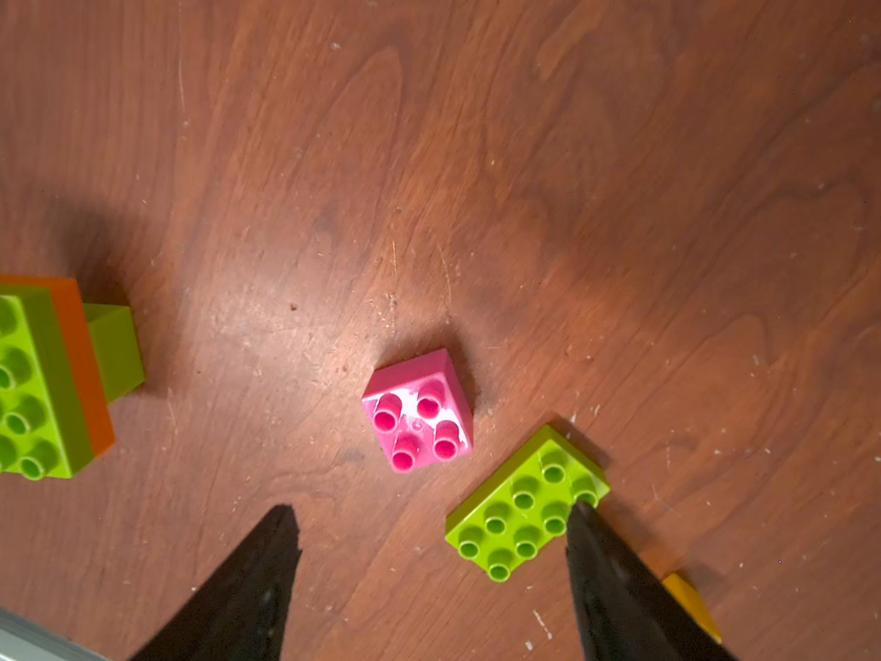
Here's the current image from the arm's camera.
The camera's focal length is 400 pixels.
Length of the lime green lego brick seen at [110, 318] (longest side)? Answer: approx. 1.4 inches
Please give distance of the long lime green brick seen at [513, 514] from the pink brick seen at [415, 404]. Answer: approx. 2.5 inches
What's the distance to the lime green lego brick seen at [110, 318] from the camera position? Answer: approx. 6.0 inches
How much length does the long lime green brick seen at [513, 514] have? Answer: approx. 2.5 inches
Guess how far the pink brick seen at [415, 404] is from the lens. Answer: approx. 5.5 inches
